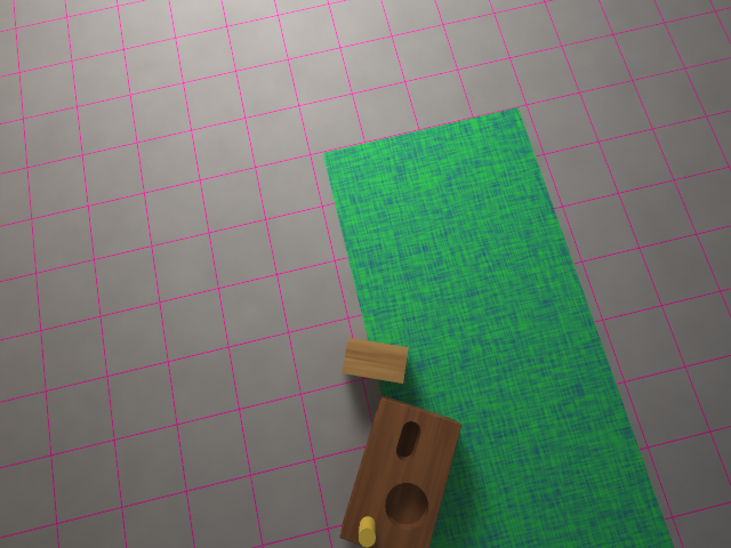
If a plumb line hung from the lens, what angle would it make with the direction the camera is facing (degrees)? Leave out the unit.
12
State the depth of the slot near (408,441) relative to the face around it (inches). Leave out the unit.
0.6
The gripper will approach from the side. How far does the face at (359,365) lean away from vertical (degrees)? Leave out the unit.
90
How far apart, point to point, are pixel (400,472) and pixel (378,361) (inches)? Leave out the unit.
3.4
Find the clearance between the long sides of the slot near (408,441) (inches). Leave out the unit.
0.6
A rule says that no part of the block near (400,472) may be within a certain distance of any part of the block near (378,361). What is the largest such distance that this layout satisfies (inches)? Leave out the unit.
0.5
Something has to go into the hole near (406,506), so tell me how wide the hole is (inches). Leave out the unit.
1.3
